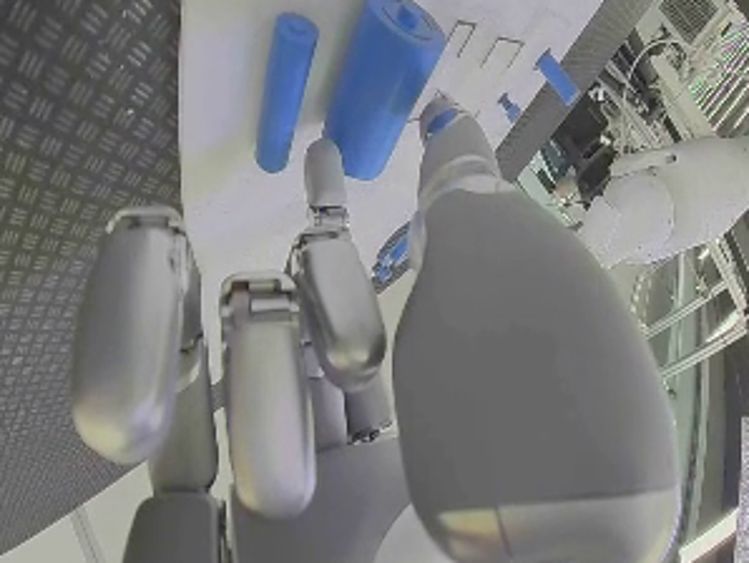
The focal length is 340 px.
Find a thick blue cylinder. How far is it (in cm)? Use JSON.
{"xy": [295, 38], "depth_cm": 9.4}
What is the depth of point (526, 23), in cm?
22.0
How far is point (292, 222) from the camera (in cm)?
20.0
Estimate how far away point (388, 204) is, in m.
0.297
